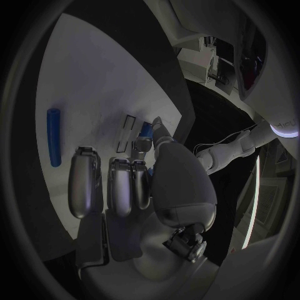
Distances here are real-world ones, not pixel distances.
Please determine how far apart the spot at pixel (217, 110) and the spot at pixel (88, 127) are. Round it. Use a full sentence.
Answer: Measured in 3D, the distance from the spot at pixel (217, 110) to the spot at pixel (88, 127) is 162cm.
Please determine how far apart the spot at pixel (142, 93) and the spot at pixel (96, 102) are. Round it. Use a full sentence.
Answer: Measured in 3D, the distance from the spot at pixel (142, 93) to the spot at pixel (96, 102) is 8cm.
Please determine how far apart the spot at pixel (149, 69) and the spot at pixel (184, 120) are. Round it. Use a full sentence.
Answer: Measured in 3D, the distance from the spot at pixel (149, 69) to the spot at pixel (184, 120) is 33cm.
